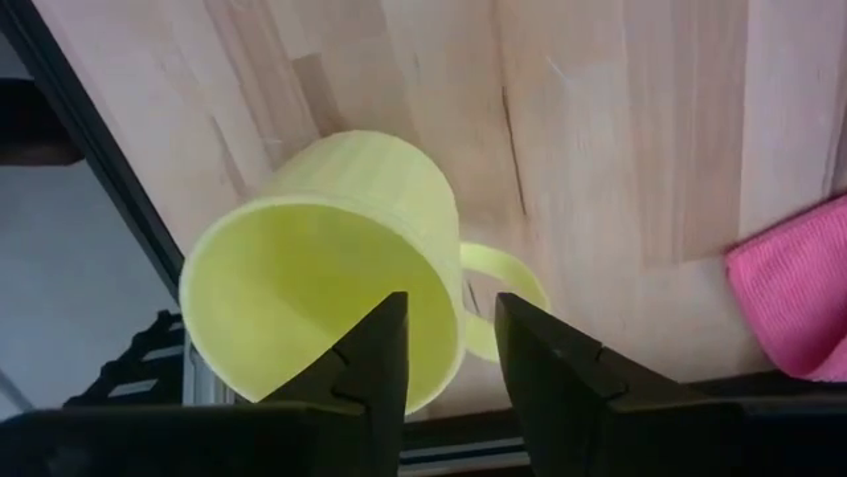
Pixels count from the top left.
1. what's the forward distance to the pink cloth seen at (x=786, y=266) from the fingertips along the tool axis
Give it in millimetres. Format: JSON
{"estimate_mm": 89}
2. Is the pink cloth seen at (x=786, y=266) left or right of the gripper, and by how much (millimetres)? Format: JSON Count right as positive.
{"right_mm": 162}
